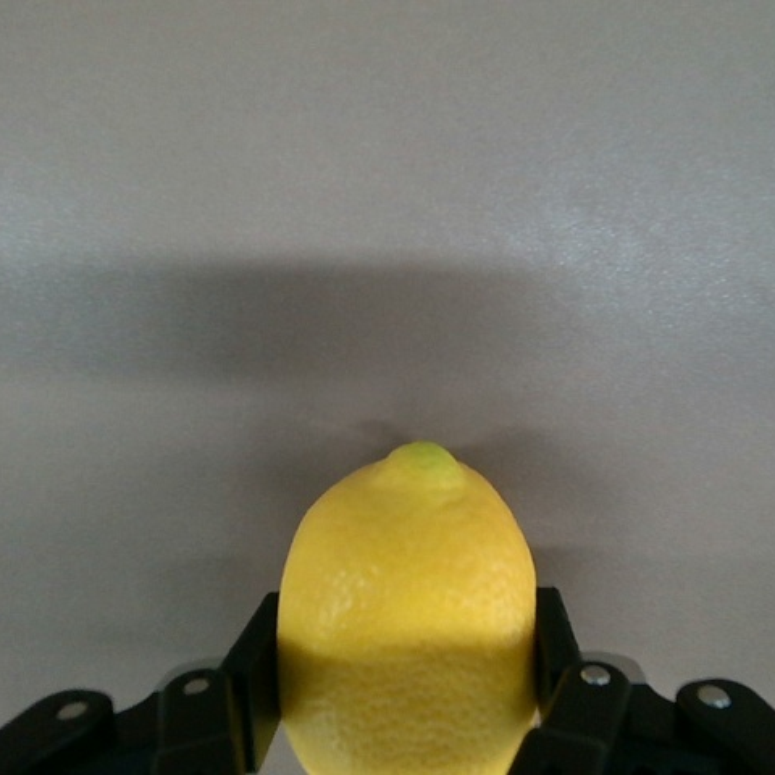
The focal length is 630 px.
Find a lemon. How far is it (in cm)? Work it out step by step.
Position in the image: (407, 614)
Edges: (280, 607), (533, 607)
Apparent size = 533 - 280 = 253 px
Real size ≈ 5.6 cm
Depth = focal length * real size / apparent size = 630 * 5.6 / 253 = 13.9 cm
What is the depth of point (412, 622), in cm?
12.7
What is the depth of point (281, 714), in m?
0.135
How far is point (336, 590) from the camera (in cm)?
13.0
